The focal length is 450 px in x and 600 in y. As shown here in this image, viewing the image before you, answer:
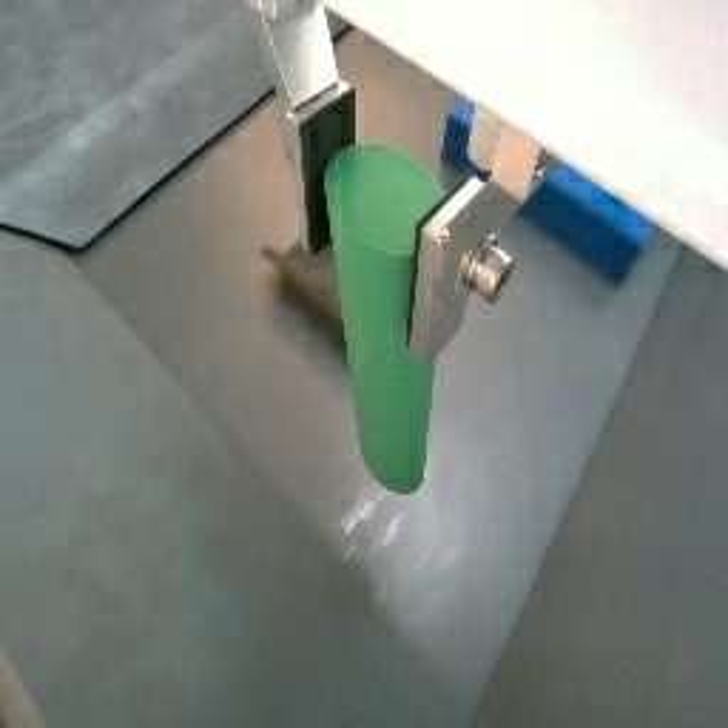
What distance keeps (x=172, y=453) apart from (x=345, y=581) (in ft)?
0.491

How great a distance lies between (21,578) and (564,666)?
1.045 ft

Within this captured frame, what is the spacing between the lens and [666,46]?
0.198ft

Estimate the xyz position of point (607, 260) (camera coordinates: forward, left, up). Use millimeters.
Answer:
(457, -261, 81)

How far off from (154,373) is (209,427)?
6.7 centimetres

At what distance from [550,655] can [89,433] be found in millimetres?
337

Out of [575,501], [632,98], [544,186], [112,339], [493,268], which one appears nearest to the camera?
[632,98]

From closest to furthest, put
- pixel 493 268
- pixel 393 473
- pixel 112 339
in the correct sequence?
pixel 493 268 < pixel 393 473 < pixel 112 339

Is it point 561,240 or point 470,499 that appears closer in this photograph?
point 470,499

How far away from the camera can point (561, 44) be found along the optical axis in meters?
0.066

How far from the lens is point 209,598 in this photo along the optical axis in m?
0.263

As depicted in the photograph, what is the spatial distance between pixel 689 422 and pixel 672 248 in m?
0.210

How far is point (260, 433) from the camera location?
0.396 m

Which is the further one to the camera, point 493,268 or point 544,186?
point 544,186

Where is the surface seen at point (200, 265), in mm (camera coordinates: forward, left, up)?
(472, 166, 78)

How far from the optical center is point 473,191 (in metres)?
0.106

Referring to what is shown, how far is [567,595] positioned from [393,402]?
228 mm

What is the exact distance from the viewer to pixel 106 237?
1.599ft

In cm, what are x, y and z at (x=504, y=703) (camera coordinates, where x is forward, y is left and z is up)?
(29.7, -10.1, -17.2)

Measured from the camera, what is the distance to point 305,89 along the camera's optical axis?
125 millimetres

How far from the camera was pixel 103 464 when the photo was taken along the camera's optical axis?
0.968ft

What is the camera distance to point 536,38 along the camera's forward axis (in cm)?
6.8
